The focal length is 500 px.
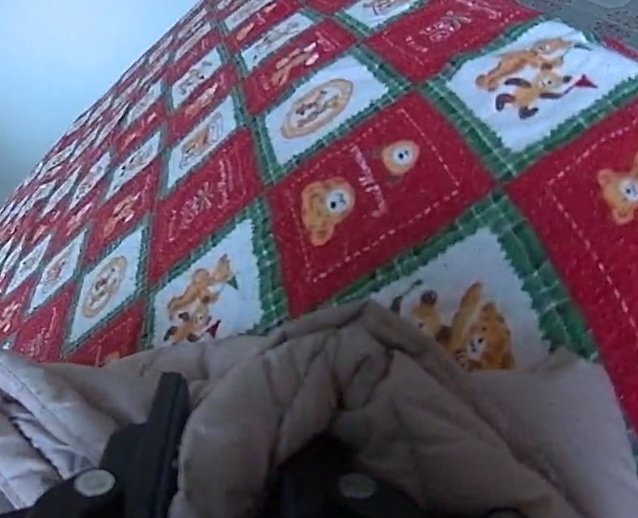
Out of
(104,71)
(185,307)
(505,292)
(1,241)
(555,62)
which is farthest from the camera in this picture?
(104,71)

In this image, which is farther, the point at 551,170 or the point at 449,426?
the point at 551,170

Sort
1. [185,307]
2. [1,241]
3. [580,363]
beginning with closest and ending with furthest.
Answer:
[580,363] < [185,307] < [1,241]

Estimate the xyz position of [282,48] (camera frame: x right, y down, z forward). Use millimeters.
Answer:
(-25, -173, 383)

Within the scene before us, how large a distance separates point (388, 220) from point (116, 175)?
0.384 m

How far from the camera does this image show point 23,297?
0.434 m

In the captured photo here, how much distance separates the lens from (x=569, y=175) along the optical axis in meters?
0.146

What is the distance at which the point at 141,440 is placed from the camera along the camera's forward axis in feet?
0.289

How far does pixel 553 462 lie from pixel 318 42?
323 mm

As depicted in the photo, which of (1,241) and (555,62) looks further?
(1,241)

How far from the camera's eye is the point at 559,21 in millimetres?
195

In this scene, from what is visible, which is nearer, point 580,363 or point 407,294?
point 580,363

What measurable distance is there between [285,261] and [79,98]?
6.526ft

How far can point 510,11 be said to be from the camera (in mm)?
223

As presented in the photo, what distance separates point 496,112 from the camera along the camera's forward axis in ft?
0.607

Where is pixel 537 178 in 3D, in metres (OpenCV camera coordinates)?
(0.074, -0.027, 0.154)

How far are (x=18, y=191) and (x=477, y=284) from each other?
126.8 centimetres

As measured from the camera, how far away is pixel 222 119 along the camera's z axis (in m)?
0.363

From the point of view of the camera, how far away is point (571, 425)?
0.100 meters

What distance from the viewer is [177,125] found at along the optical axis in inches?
17.76

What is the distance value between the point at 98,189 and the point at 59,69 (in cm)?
162.1

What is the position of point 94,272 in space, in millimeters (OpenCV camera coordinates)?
(-169, 10, 348)

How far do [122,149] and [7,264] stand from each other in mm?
268
